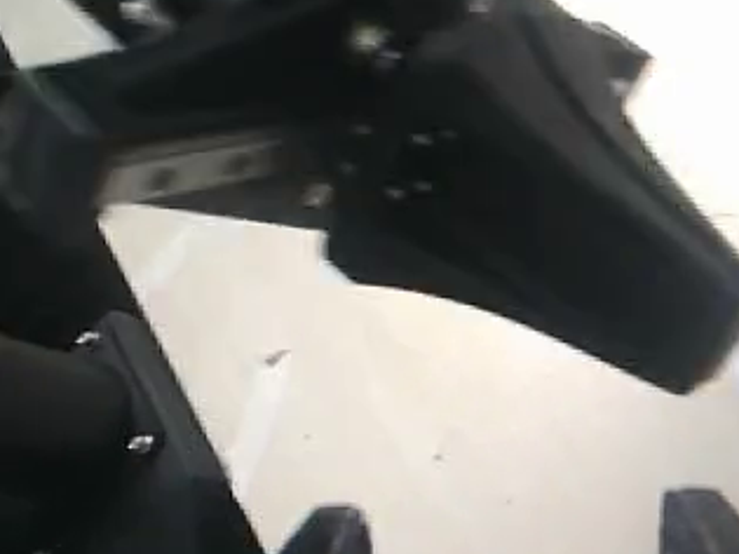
Of the two, the spot at pixel (531,357) and the spot at pixel (407,57), the farther is the spot at pixel (531,357).
Judging by eye, the spot at pixel (449,184) is 0.190 m from the camera.
Measured from the camera, the closer of the spot at pixel (695,435) and the spot at pixel (439,242) is the spot at pixel (439,242).
